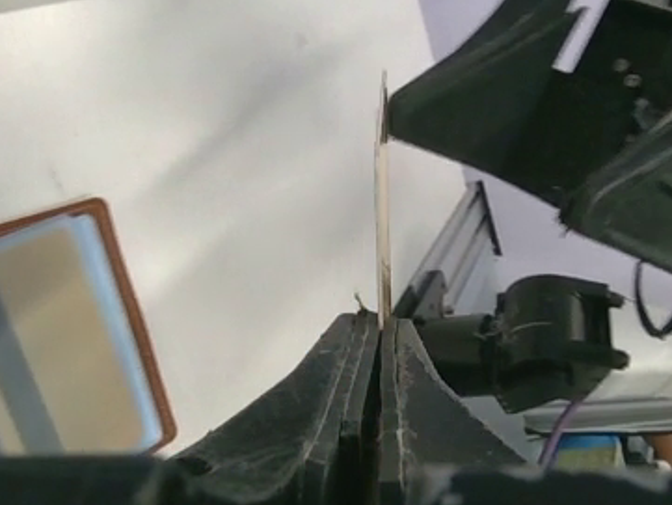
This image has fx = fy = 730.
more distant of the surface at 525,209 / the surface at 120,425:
surface at 525,209
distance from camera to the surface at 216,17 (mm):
391
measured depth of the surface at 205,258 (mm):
354
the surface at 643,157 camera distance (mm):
194
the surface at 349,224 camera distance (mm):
498
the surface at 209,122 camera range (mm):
373
